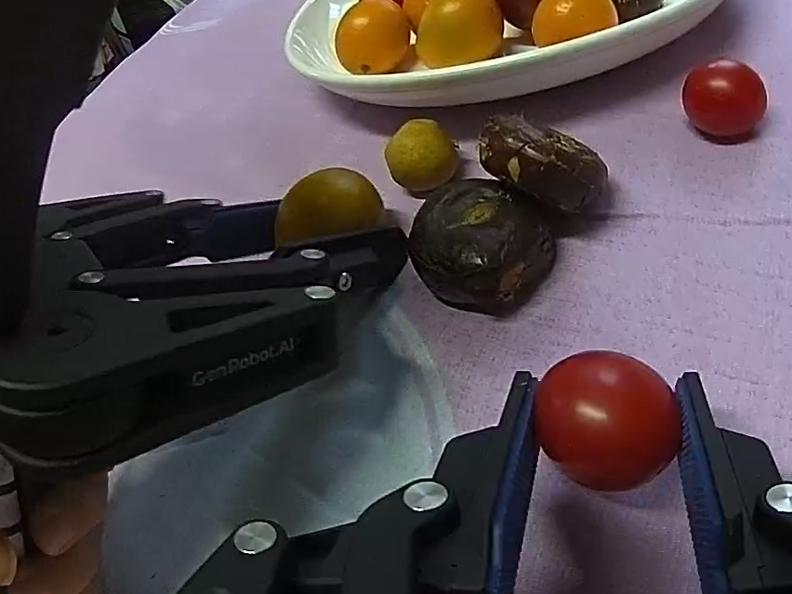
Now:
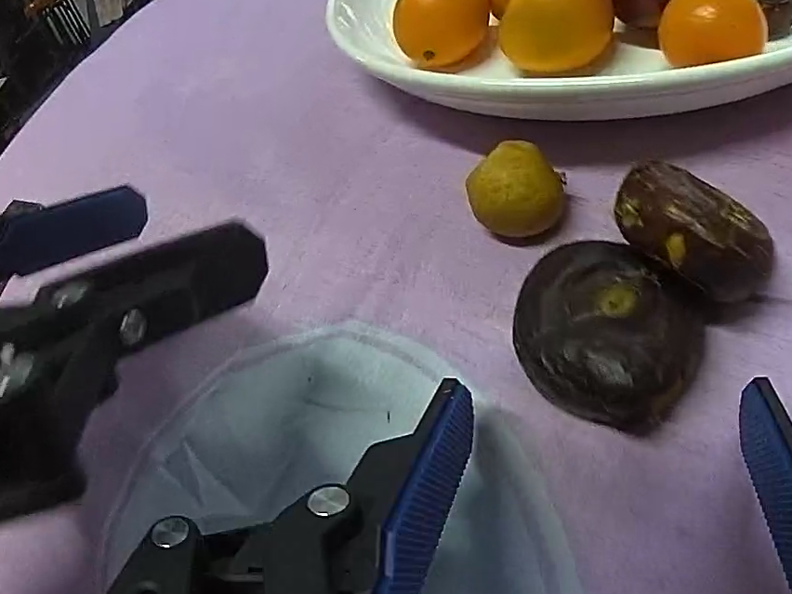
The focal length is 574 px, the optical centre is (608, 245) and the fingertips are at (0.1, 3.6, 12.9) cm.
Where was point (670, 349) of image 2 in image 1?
[514, 240]
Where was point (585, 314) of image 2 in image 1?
[455, 224]
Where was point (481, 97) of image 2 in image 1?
[396, 89]
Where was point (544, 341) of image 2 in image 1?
[425, 245]
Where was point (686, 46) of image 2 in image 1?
[548, 35]
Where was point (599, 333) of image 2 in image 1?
[463, 234]
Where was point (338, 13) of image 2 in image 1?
[294, 42]
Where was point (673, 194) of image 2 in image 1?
[511, 130]
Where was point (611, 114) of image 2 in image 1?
[497, 94]
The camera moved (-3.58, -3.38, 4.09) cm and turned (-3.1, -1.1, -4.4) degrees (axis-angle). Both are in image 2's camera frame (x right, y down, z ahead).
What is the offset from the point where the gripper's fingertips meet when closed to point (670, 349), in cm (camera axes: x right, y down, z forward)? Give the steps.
Match in image 1: (514, 240)
Lens distortion: small
Corrected for the turn = (514, 240) rotated by (3.1, 1.1, 4.4) degrees = (527, 202)
Parallax in y = 202 - 349 = -147 px
Pixels from centre = 202 - 245 = -43 px
Depth = (focal length * move down - pixels from centre * move ahead) / parallax = (574 * (-3.38) - (-43) * 4.09) / (-147) = (-1940.12 - (-175.87)) / (-147) = -1764.25 / (-147) = 12.0 cm
Right of the camera = (x - centre x) * depth / focal length = (670 - 608) * 12.0 / 574 = 1.3 cm
Down from the camera = (y - centre y) * depth / focal length = (349 - 245) * 12.0 / 574 = 2.2 cm
From the fingertips = (right, down, depth) - fingertips = (1.3, 2.2, 12.0) - (0.1, 3.6, 12.9) = (1.2, -1.4, -0.9) cm
Between the fingers? maybe
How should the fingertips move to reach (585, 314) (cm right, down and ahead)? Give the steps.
Match in image 1: (455, 224)
Lens distortion: small
Corrected for the turn = (455, 224) rotated by (3.1, 1.1, 4.4) degrees = (469, 182)
Parallax in y = 182 - 314 = -132 px
Pixels from centre = 182 - 245 = -63 px
Depth = (focal length * move down - pixels from centre * move ahead) / parallax = (574 * (-3.38) - (-63) * 4.09) / (-132) = (-1940.12 - (-257.67)) / (-132) = -1682.45 / (-132) = 12.7 cm
Right of the camera = (x - centre x) * depth / focal length = (585 - 608) * 12.7 / 574 = -0.5 cm
Down from the camera = (y - centre y) * depth / focal length = (314 - 245) * 12.7 / 574 = 1.5 cm
From the fingertips = (right, down, depth) - fingertips = (-0.5, 1.5, 12.7) - (0.1, 3.6, 12.9) = (-0.6, -2.1, -0.2) cm
Between the fingers? no
